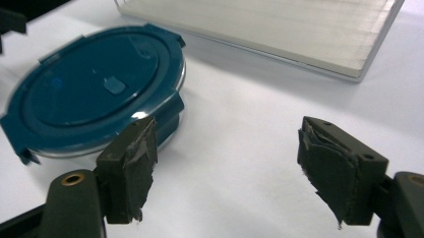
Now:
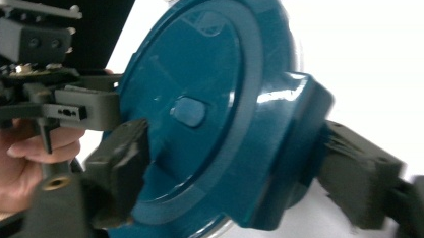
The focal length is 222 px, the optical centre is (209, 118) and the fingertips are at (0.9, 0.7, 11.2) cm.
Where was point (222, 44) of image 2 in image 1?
[148, 63]
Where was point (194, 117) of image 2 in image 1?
[117, 89]
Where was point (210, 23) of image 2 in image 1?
[145, 48]
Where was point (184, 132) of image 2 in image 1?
[105, 95]
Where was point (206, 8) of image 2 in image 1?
[148, 40]
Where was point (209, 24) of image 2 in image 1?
[144, 48]
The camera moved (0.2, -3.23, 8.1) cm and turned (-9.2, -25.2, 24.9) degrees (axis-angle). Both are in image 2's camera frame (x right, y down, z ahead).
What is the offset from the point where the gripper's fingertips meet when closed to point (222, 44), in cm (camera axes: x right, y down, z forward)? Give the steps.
Match in image 1: (148, 63)
Lens distortion: small
Corrected for the turn = (148, 63) rotated by (9.2, 25.2, -24.9) degrees = (219, 38)
Shift in y = 38 − 44 = -6 px, too small to triangulate
Estimated depth ≈ 9.7 cm
Right of the camera = (x − centre x) × depth / focal length = (222 − 209) × 9.7 / 222 = 0.6 cm
Down from the camera = (y − centre y) × depth / focal length = (44 − 118) × 9.7 / 222 = -3.2 cm
Offset = (right, down, depth) − fingertips = (0.6, -3.2, 9.7) − (0.9, 0.7, 11.2) = (-0.3, -3.9, -1.5) cm
Between the fingers? no
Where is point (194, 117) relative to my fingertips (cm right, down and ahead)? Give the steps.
Match in image 1: (117, 89)
Lens distortion: small
Corrected for the turn = (117, 89) rotated by (9.2, 25.2, -24.9) degrees = (205, 75)
Shift in y = 75 − 117 = -42 px
Pixels from centre = 75 − 118 = -43 px
Depth = (focal length × move down − pixels from centre × move ahead) / shift = (222 × (-3.23) − (-43) × 8.1) / (-42) = (-717.06 − (-348.3)) / (-42) = -368.76 / (-42) = 8.8 cm
Right of the camera = (x − centre x) × depth / focal length = (194 − 209) × 8.8 / 222 = -0.6 cm
Down from the camera = (y − centre y) × depth / focal length = (117 − 118) × 8.8 / 222 = 0.0 cm
Offset = (right, down, depth) − fingertips = (-0.6, 0.0, 8.8) − (0.9, 0.7, 11.2) = (-1.5, -0.7, -2.4) cm
Between the fingers? maybe
